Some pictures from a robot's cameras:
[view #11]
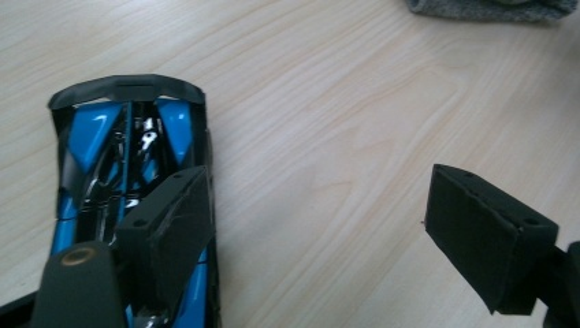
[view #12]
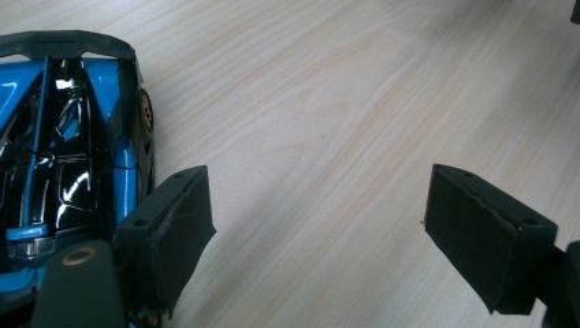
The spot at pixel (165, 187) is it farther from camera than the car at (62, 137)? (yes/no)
No
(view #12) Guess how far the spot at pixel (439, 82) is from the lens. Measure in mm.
Approx. 203 mm
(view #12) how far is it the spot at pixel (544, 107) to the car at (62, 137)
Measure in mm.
Approx. 290 mm
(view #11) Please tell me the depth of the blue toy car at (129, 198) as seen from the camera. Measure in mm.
Approx. 123 mm
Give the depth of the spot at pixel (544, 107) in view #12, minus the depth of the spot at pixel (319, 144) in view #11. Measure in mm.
29 mm
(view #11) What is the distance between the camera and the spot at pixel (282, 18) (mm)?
Approx. 214 mm
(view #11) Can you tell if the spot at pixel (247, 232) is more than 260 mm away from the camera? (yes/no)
No
